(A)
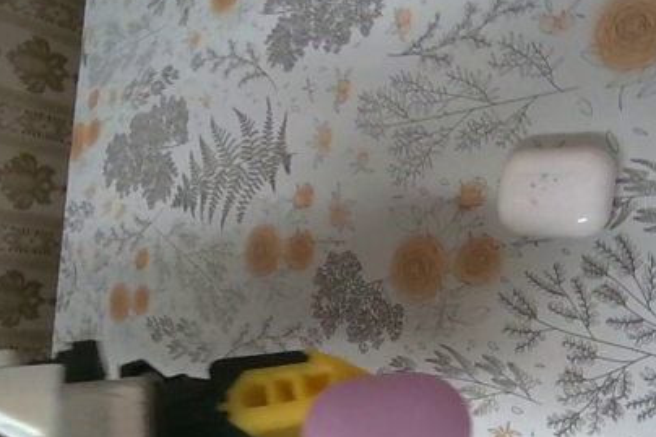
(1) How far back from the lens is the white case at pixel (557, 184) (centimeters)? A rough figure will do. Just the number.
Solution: 31
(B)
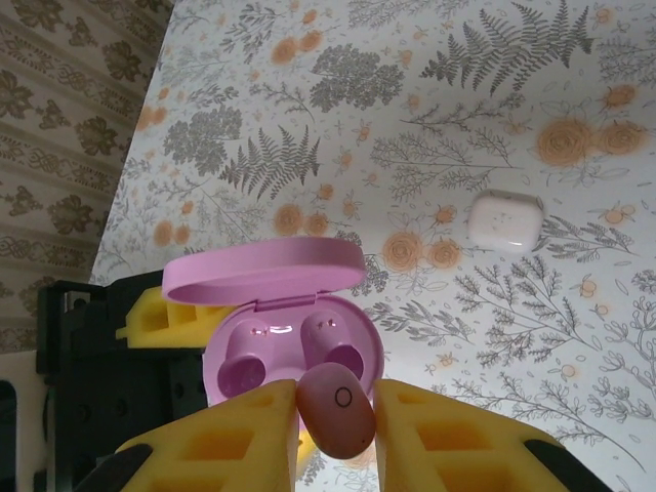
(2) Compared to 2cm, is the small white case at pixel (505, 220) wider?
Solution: yes
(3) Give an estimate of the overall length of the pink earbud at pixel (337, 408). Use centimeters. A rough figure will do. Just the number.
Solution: 2
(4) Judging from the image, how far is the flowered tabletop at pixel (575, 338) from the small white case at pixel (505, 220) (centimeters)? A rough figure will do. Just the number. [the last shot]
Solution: 11
